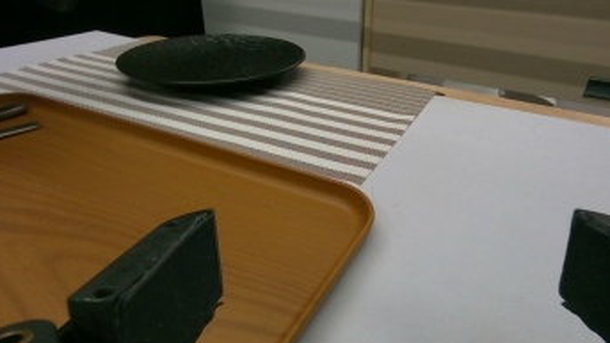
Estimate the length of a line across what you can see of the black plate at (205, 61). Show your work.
Physical size ≈ 20.1 cm
Opposite edges: (116, 60), (301, 60)
Size in pixels = 301 - 116 = 185 px
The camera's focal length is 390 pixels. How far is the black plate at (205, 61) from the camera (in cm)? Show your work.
Distance from the camera = focal length × physical size / size in pixels = 390 × 20.1 / 185 = 42.4 cm
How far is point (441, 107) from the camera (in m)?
0.401
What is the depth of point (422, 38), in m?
1.406
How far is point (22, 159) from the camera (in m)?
0.274
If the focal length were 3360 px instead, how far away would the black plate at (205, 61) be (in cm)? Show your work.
Distance from the camera = focal length × physical size / size in pixels = 3360 × 20.1 / 185 = 365.1 cm
